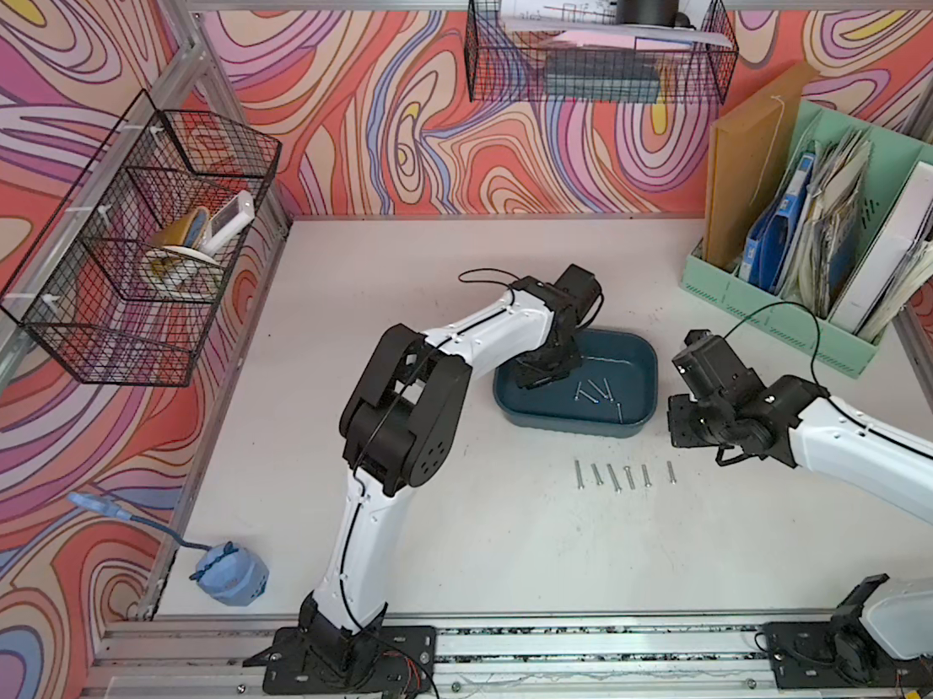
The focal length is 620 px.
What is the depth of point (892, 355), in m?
1.042
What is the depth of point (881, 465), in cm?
51.7
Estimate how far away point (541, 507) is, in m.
0.878
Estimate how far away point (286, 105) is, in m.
1.068
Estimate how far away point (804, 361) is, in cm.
102.9
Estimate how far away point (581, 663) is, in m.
0.762
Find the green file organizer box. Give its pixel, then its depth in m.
(830, 232), 0.911 m
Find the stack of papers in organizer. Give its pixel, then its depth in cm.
(838, 160), 94.8 cm
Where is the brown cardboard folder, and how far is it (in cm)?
(750, 142), 88.9 cm
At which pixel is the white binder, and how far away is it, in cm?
(916, 207), 87.3 cm
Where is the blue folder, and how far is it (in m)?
(767, 248), 1.002 m
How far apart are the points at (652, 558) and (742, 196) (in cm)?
58.8
